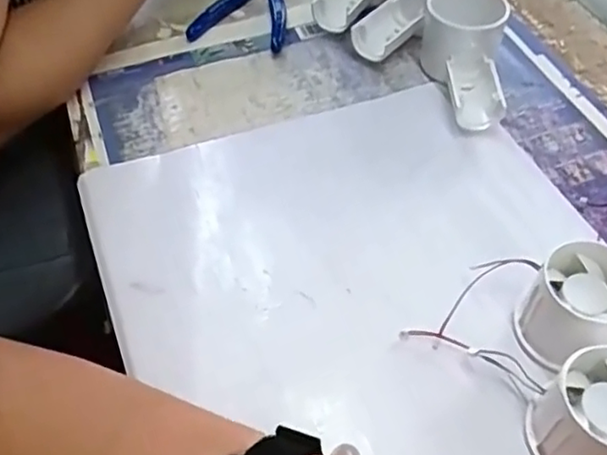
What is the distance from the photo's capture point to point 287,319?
0.372 meters

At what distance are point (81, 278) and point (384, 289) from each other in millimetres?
399

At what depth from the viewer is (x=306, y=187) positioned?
420 millimetres

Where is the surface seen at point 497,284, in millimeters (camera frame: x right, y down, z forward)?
(109, 32, 356)

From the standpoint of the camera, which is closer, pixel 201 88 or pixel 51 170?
pixel 201 88

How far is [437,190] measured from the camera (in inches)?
16.47

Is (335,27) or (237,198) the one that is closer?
(237,198)

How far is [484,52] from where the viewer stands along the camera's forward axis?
473 mm

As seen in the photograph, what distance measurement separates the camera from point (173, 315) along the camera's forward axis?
1.222 feet

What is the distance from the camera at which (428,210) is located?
403 mm

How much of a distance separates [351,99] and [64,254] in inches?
12.62

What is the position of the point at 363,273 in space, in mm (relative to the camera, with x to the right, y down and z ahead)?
(36, 27, 379)

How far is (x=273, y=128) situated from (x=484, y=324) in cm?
20.9

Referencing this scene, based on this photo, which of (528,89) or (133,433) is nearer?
(133,433)

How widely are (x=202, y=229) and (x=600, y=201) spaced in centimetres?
25.9

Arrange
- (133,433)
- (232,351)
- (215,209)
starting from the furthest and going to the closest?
(215,209)
(232,351)
(133,433)

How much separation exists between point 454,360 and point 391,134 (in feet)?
0.584

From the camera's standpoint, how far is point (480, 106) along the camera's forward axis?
1.485 ft

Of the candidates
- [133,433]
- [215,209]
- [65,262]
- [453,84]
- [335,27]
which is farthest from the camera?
[65,262]

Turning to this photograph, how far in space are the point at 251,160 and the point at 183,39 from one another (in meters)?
0.156

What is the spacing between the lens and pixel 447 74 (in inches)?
18.68

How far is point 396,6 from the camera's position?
0.519 metres

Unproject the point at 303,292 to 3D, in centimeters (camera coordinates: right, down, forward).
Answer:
(0.0, 3.8, 38.0)
